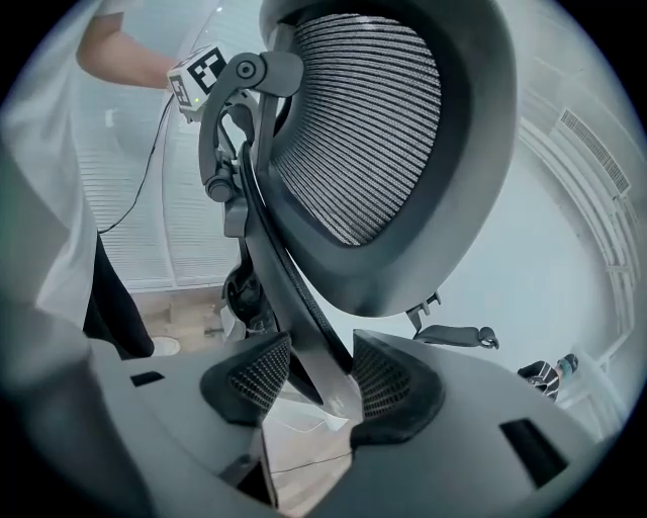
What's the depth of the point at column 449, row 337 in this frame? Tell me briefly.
Estimated at 0.933 m.

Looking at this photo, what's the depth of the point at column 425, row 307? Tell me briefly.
Close to 1.031 m.

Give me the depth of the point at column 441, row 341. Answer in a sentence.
It's roughly 0.943 m from the lens.

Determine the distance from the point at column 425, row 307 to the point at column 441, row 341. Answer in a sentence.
They're about 0.326 m apart.

